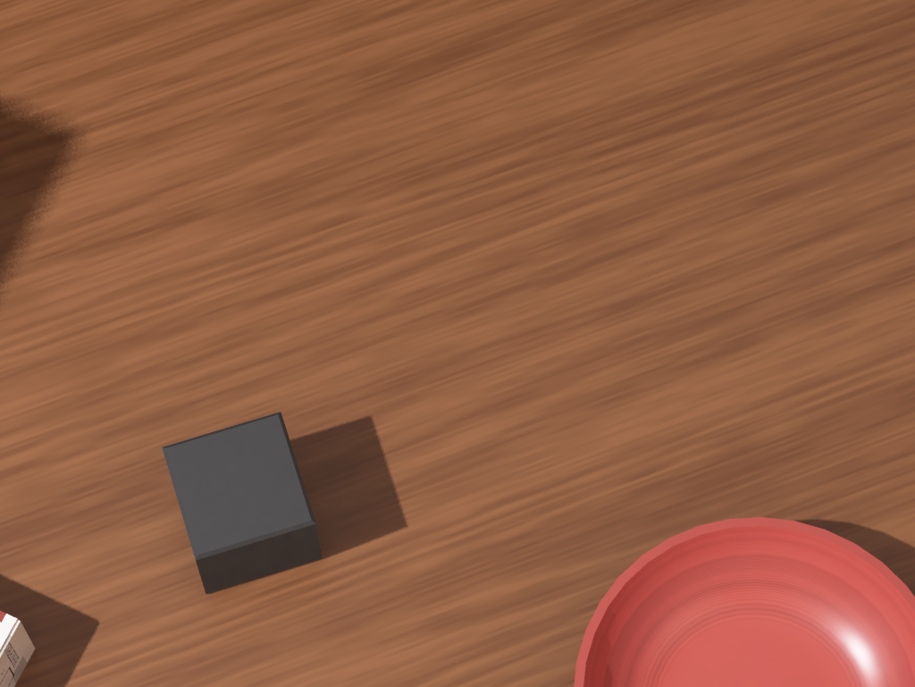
How far is point (820, 588) away from the cube at (243, 503)? I need it in millimeters.
=> ~190 mm.
Give me the depth of the cube at (243, 503). I need it in millimeters.
=> ~892 mm.
At what distance from the camera does point (297, 534) appear? I need it in millimeters.
=> ~894 mm.
Camera-to-point (464, 110) range? I need it in millimeters.
=> ~987 mm.
If I'm looking through this camera, how far away is point (739, 250)? I need it in millimeters.
=> ~967 mm.
Tell me how far it is between point (739, 250) and point (464, 110). I need it in millimeters.
=> ~110 mm.
At what distance from the camera does point (135, 0) appear? I need it in millimeters.
=> ~1004 mm.
what depth is point (820, 588) at
I need it in millimeters.
=> ~910 mm.
